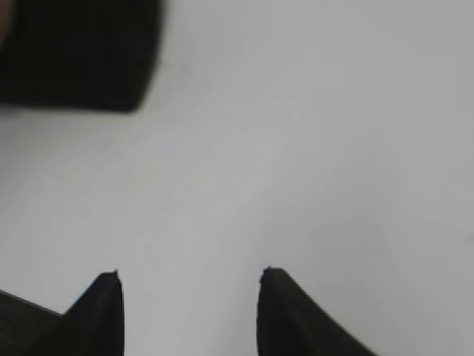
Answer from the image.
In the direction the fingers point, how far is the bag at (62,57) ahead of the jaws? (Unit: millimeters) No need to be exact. roughly 267 millimeters
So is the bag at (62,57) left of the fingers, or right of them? left
